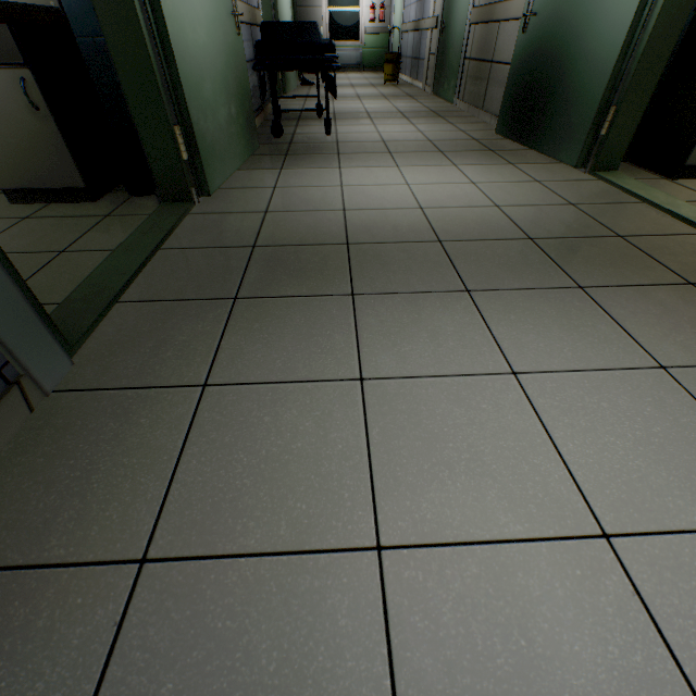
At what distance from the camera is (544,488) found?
2.78 feet

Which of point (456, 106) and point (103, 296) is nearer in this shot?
point (103, 296)

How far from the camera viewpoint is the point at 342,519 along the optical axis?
80cm

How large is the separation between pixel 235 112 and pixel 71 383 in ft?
8.52

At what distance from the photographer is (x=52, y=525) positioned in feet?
2.60

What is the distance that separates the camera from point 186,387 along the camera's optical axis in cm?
110

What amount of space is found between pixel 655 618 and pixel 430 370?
729 mm

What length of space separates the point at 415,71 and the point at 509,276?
29.8 feet

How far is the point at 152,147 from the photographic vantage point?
209 centimetres

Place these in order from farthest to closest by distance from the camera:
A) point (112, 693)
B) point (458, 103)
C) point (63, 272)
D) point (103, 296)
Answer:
point (458, 103), point (63, 272), point (103, 296), point (112, 693)

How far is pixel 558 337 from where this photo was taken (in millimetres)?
1274

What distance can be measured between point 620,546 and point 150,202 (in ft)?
9.52

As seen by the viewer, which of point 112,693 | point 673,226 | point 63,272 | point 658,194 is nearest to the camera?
point 112,693

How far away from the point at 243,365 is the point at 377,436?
52cm

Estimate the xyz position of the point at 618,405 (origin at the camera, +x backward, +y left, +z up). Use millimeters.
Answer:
(-1038, -806, -170)

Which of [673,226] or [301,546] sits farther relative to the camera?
[673,226]

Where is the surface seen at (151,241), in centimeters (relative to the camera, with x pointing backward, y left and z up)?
(-185, 104, 56)

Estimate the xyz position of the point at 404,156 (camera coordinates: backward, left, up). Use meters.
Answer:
(-3.28, -0.53, 1.81)

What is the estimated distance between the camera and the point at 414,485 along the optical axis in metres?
0.86

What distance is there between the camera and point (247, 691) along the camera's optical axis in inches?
23.1

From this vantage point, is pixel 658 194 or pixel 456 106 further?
pixel 456 106

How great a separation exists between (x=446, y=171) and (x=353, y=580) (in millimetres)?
3032

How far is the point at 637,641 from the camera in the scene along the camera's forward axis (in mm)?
632
